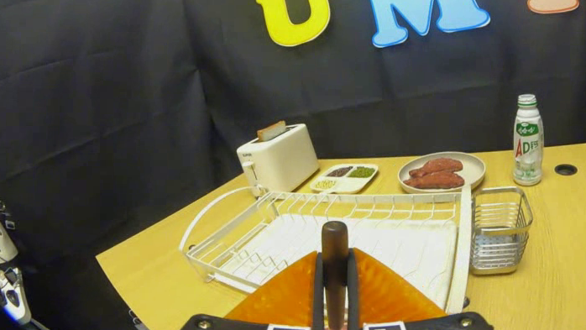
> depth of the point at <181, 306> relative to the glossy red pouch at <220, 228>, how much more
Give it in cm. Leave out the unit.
Not in frame.
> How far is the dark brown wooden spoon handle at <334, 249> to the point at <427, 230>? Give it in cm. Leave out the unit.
35.7
